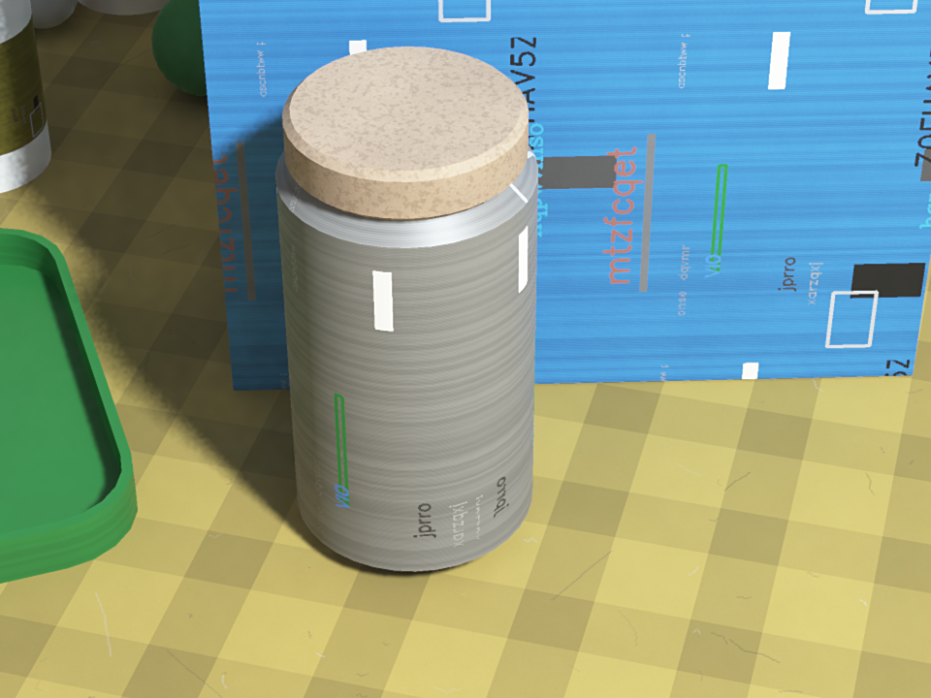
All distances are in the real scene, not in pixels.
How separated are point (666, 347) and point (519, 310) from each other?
4.45 inches

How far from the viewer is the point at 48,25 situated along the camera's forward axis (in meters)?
0.879

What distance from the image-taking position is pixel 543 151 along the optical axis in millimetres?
660

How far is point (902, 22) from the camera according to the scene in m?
0.637

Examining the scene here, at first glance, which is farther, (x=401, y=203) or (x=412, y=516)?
(x=412, y=516)

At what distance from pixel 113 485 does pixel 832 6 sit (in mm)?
249

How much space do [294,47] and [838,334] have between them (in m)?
0.194

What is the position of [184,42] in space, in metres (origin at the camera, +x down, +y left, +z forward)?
(-0.110, 0.101, 0.822)

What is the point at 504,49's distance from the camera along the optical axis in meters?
0.639

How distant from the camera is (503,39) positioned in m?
0.637

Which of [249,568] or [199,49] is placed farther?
[199,49]

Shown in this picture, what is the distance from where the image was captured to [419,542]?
0.634 meters

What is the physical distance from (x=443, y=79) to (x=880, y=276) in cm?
16.9

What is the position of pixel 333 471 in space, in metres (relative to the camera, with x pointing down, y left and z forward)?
(0.034, 0.036, 0.628)

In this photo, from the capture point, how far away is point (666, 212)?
67.5 cm

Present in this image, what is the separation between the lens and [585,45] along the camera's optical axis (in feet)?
2.096

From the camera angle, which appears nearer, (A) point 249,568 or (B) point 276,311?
(A) point 249,568

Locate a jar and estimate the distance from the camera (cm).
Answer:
[409, 304], 58.3 cm
